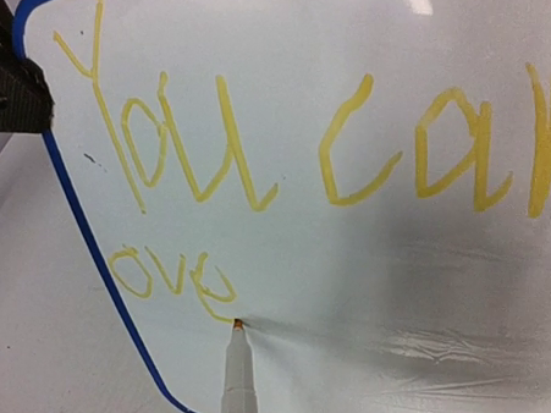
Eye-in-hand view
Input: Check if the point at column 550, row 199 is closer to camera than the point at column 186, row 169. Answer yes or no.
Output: Yes.
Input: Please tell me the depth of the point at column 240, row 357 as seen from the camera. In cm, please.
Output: 11.7cm or so.
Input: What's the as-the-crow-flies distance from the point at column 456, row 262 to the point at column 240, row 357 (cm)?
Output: It's about 6.6cm.
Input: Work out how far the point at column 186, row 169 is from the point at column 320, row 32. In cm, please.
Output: It comes to 5.4cm.
